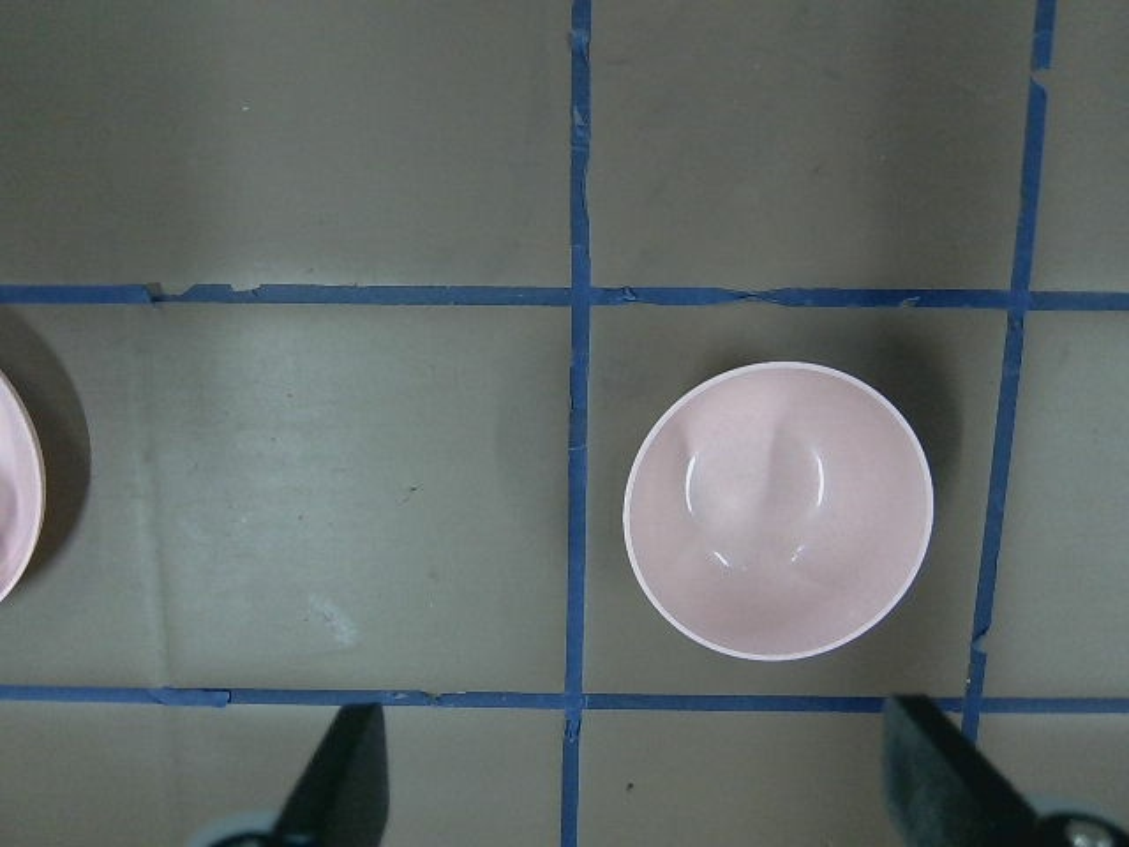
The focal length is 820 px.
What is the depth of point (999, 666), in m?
0.48
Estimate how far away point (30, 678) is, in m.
0.49
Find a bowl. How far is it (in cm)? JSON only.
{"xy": [780, 512], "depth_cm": 45.9}
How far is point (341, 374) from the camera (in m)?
0.45
